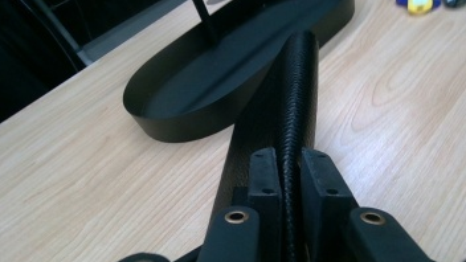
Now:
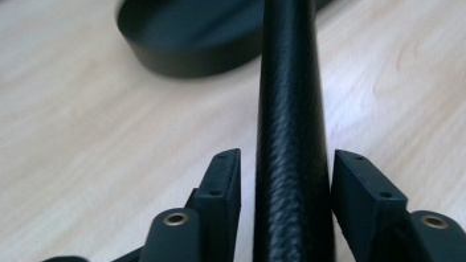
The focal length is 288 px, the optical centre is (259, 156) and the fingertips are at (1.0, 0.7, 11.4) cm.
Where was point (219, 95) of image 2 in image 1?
[213, 152]
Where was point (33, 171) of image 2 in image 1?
[50, 239]
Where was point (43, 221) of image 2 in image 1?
out of view
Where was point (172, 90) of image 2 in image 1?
[172, 153]
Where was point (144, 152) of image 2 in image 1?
[146, 211]
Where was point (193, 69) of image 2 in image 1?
[191, 132]
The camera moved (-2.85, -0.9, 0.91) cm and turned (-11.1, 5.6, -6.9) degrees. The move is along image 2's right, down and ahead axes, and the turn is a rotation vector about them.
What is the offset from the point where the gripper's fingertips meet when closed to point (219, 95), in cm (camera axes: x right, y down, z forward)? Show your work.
Same point in image 1: (213, 152)
Lens distortion: small
Corrected for the turn = (213, 152) rotated by (11.1, -5.6, 6.9) degrees = (186, 87)
Disparity in x = 186 − 219 = -33 px
Pixels from centre = 186 − 259 = -73 px
Depth = (focal length × move right − pixels from centre × move ahead) ÷ disparity = (288 × (-2.85) − (-73) × 0.91) ÷ (-33) = (-820.8 − (-66.43)) ÷ (-33) = -754.37 ÷ (-33) = 22.9 cm
Right of the camera = (x − centre x) × depth ÷ focal length = (219 − 259) × 22.9 ÷ 288 = -3.2 cm
Down from the camera = (y − centre y) × depth ÷ focal length = (95 − 156) × 22.9 ÷ 288 = -4.9 cm
Offset = (right, down, depth) − fingertips = (-3.2, -4.9, 22.9) − (1.0, 0.7, 11.4) = (-4.2, -5.6, 11.5) cm
If I closed now, would that point be between the fingertips? no
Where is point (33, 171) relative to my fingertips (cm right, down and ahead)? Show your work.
Same point in image 1: (50, 239)
Lens distortion: small
Corrected for the turn = (50, 239) rotated by (11.1, -5.6, 6.9) degrees = (5, 157)
Disparity in x = 5 − 33 = -28 px
Pixels from centre = 5 − 259 = -254 px
Depth = (focal length × move right − pixels from centre × move ahead) ÷ disparity = (288 × (-2.85) − (-254) × 0.91) ÷ (-28) = (-820.8 − (-231.14)) ÷ (-28) = -589.66 ÷ (-28) = 21.1 cm
Right of the camera = (x − centre x) × depth ÷ focal length = (33 − 259) × 21.1 ÷ 288 = -16.6 cm
Down from the camera = (y − centre y) × depth ÷ focal length = (171 − 156) × 21.1 ÷ 288 = 1.1 cm
Offset = (right, down, depth) − fingertips = (-16.6, 1.1, 21.1) − (1.0, 0.7, 11.4) = (-17.6, 0.4, 9.7) cm
If I closed now, would that point be between the fingertips? no
